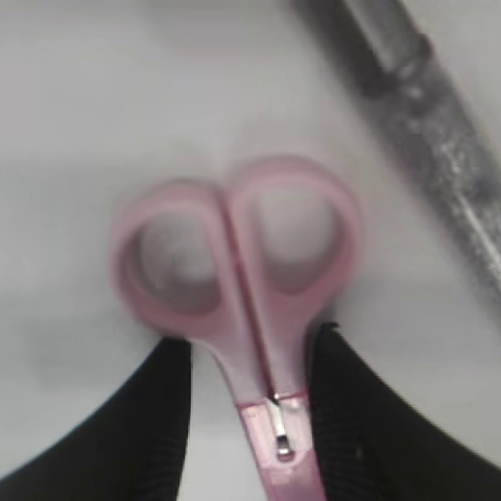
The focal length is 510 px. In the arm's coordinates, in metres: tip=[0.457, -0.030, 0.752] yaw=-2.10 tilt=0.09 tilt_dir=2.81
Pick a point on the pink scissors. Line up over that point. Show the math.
Pink scissors: pixel (254, 324)
Where the gripper would land: (248, 365)
Error right in the picture: about 0.001 m
Error up in the picture: about 0.011 m
Picture right, in the arm's axes = (cos(yaw), sin(yaw)) = (cos(-2.10), sin(-2.10)) = (-0.505, -0.863)
Picture up, in the arm's axes = (-sin(yaw), cos(yaw)) = (0.863, -0.505)
Move = error right * picture right + error up * picture up = 0.001 * (-0.505, -0.863) + 0.011 * (0.863, -0.505) = (0.009, -0.006) m
New position = tip + move = (0.457, -0.030) + (0.009, -0.006) = (0.466, -0.036) m
Distance to move = sqrt(0.009^2 + (-0.006)^2) = 0.011 m
Lined up before the move (within 0.02 m)? 0.011 < 0.02, so yes
